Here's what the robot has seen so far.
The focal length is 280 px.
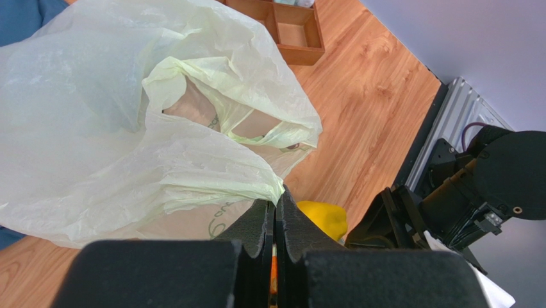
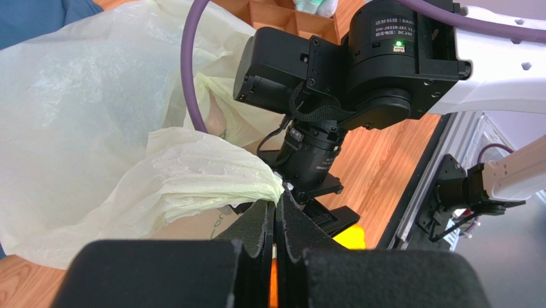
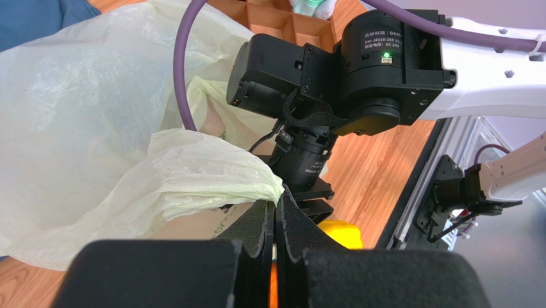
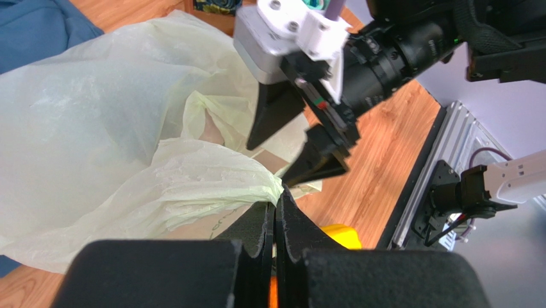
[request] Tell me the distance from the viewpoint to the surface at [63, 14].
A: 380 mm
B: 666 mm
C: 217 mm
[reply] A
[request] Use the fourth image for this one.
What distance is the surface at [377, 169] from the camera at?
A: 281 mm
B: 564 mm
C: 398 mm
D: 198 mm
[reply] B
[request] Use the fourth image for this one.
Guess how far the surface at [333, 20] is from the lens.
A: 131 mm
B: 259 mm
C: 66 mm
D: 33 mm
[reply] A
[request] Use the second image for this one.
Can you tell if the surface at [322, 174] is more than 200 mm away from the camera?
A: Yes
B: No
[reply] A
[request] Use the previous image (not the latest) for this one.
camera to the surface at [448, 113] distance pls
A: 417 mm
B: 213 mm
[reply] B
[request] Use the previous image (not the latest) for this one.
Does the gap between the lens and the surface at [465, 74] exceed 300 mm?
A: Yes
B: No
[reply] B
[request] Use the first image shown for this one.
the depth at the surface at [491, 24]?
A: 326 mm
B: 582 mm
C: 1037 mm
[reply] B
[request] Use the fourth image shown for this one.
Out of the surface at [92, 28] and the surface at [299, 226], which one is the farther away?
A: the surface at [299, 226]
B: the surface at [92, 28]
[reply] B
